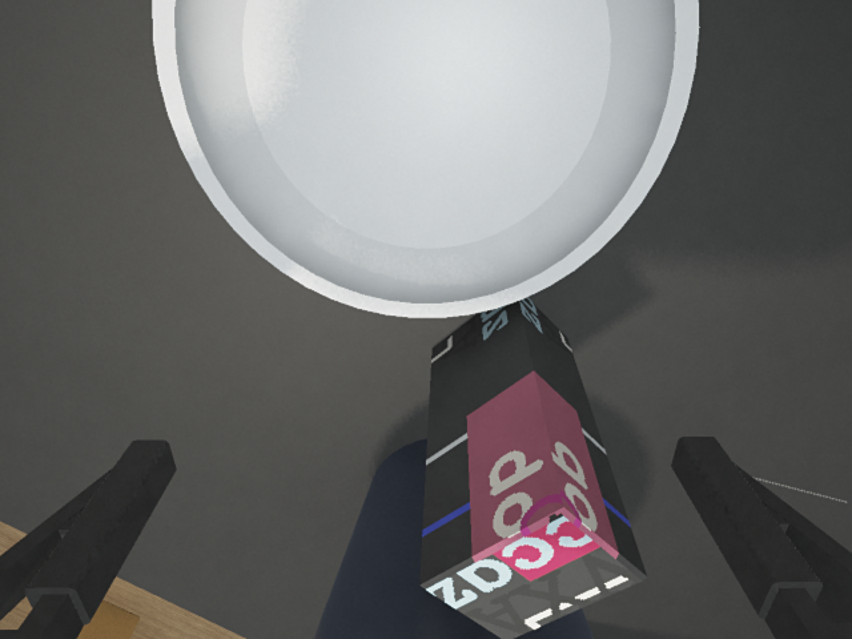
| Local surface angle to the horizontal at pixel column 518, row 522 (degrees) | 89° |
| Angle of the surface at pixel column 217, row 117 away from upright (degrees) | 31° |
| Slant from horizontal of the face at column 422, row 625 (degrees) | 81° |
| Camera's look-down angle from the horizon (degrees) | 58° |
